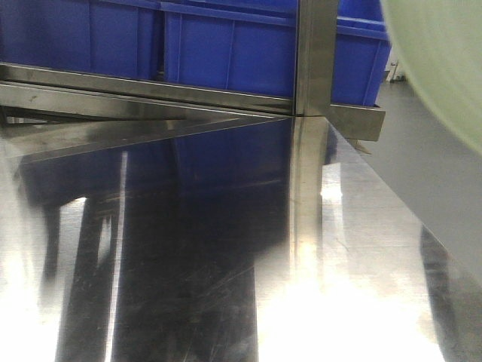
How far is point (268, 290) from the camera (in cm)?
27.4
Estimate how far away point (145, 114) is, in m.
0.705
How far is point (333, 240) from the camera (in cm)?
33.0
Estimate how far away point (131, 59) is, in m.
0.826
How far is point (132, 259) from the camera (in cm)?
30.8
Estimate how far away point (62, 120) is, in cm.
77.5
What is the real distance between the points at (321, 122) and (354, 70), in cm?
15.1
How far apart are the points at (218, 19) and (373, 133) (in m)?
0.390
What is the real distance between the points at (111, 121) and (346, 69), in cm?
48.4
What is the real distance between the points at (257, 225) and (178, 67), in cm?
50.1
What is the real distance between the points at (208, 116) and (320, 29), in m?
0.256
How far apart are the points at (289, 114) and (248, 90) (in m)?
0.100
